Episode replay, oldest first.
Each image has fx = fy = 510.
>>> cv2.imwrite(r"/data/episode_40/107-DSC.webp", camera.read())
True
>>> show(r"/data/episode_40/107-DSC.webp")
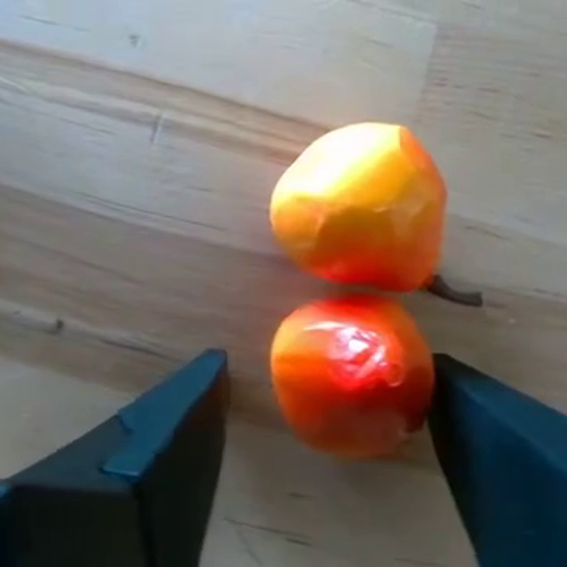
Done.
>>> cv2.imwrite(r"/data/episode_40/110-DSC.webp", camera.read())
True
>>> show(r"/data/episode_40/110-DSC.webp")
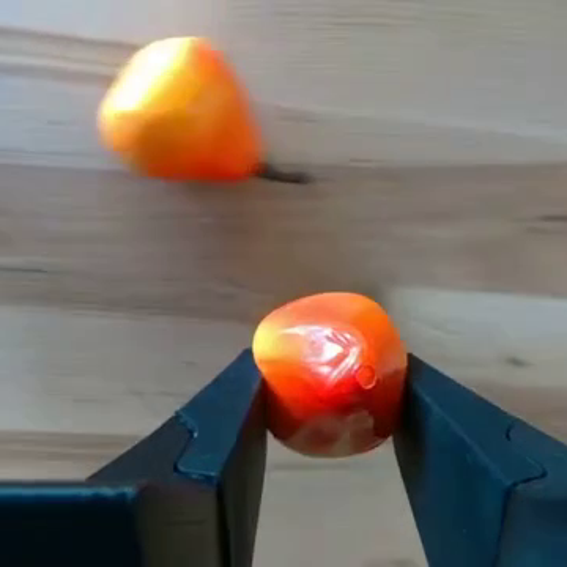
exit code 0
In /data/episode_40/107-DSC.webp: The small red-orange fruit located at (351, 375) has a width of 27 millimeters.
